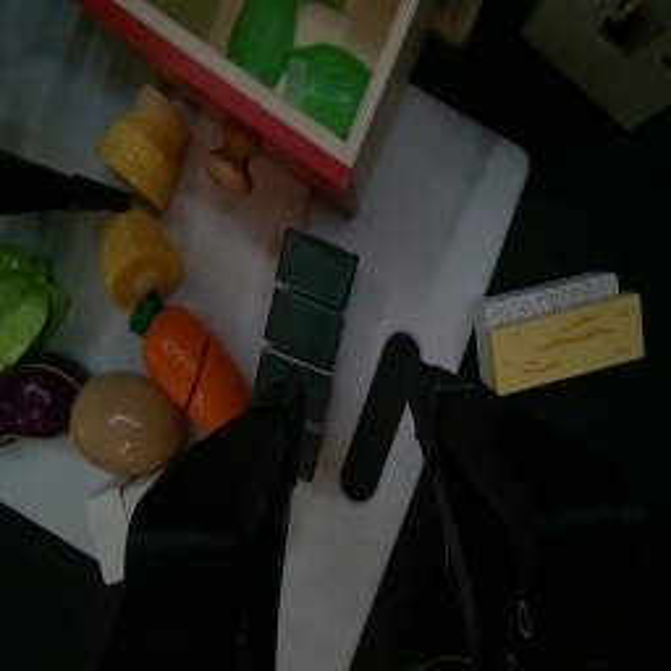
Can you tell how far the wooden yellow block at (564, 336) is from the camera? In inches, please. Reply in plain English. The wooden yellow block at (564, 336) appears at a camera distance of 8 in.
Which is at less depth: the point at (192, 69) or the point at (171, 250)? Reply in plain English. When the point at (192, 69) and the point at (171, 250) are compared by distance to the camera, the closer is the point at (192, 69).
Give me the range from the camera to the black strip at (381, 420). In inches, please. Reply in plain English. From the lens, the black strip at (381, 420) is about 10 in away.
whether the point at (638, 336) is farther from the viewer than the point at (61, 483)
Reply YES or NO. NO
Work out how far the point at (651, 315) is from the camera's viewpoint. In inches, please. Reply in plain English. The point at (651, 315) sits 9 in from the camera.
